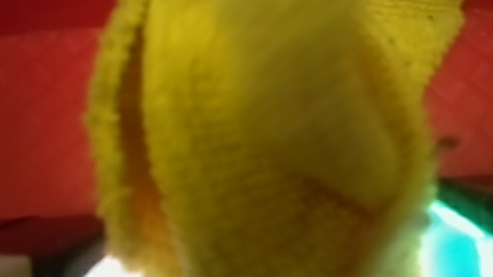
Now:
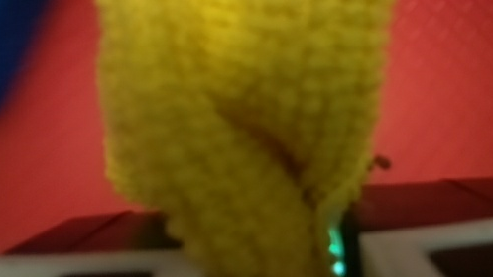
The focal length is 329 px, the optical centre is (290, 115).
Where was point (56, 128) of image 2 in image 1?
out of view
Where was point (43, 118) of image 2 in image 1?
out of view
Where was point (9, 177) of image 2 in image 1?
out of view
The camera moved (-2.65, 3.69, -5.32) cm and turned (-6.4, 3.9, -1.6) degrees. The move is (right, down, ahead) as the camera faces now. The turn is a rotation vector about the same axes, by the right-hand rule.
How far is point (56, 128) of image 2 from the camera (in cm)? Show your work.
In image 1: out of view, so can't triangulate
Depth by eye ~ 10.7 cm
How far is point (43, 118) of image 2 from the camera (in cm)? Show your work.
In image 1: out of view, so can't triangulate
Depth by eye ~ 10.7 cm
